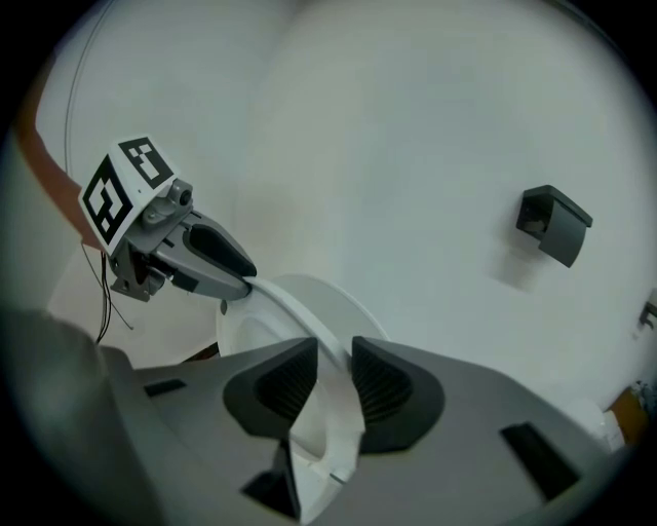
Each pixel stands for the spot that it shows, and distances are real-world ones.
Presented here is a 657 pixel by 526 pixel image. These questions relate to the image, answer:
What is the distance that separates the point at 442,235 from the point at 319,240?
0.37 metres

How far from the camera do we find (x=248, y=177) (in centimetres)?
62.3

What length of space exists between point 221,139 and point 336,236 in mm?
671

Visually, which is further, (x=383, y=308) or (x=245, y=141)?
(x=245, y=141)

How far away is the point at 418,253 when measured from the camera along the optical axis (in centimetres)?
38.3

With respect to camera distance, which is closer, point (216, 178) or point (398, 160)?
point (398, 160)

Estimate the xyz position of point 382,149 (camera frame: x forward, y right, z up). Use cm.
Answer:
(35.8, 14.0, 30.4)

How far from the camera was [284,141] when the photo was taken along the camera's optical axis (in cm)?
49.1

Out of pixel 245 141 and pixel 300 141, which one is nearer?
pixel 300 141

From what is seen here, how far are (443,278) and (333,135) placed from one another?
53.8 centimetres

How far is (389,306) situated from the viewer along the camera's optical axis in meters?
0.46

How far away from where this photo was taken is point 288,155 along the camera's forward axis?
0.50m

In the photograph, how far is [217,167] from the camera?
52.9cm

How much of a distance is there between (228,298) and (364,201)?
15.83 inches

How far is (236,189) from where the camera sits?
2.143 ft

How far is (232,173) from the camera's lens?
0.60m

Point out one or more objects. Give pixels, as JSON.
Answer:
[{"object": "lid", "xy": [342, 307]}]

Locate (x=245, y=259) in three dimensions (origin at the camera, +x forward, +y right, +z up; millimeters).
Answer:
(182, -108, 2)
